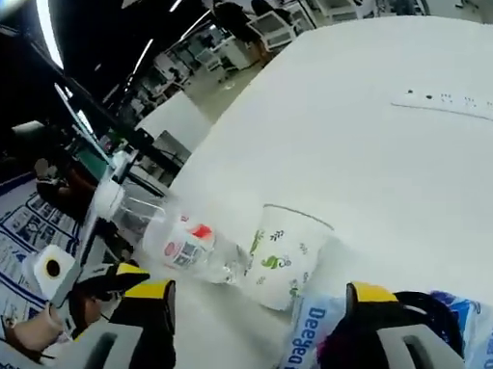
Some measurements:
Operator: If a detector's box slid from the power strip onto the paper cup by mistake, did it slide left or right?
Robot: Left
Operator: To drag a cursor across this photo from the bottle seen at (173,237) to the power strip, which way would you move the mouse, right or left?
Robot: Right
Operator: If this photo were flipped upside down, would the paper cup appear above the power strip?
Robot: Yes
Operator: If I want a cropped picture showing the paper cup without the bottle seen at (173,237), should I cut from the left or right side?
Robot: Left
Operator: Printing this photo line by line beginning at the top, would the power strip start printing later than the paper cup?
Robot: No
